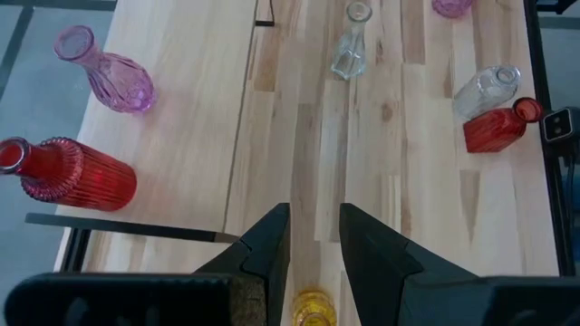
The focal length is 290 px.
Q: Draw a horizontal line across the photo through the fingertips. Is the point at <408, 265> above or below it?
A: below
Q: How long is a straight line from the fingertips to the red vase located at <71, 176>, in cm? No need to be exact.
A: 25 cm
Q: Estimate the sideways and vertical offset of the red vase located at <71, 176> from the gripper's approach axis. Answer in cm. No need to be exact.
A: 20 cm to the left, 4 cm down
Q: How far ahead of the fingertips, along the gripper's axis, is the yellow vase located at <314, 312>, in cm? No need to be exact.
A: 16 cm
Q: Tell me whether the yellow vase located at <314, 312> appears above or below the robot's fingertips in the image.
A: below
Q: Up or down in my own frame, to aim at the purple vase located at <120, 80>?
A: up
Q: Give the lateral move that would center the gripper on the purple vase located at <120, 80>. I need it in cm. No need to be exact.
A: 19 cm to the left
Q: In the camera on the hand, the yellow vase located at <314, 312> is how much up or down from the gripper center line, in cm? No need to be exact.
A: 22 cm down
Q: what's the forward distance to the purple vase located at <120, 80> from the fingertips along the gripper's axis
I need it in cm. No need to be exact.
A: 22 cm
